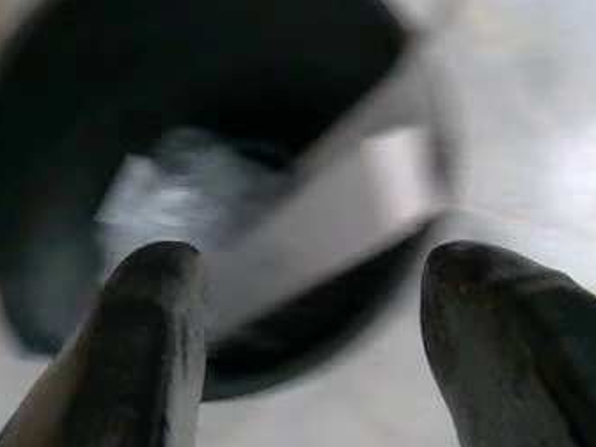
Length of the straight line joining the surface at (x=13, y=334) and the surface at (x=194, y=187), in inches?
11.1 inches
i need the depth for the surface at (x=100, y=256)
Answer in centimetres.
61.6 centimetres
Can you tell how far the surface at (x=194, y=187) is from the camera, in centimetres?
65.7 centimetres
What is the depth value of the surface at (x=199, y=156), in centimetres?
67.2 centimetres
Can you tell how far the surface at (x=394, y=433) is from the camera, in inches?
25.7 inches
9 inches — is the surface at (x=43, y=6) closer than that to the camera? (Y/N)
N
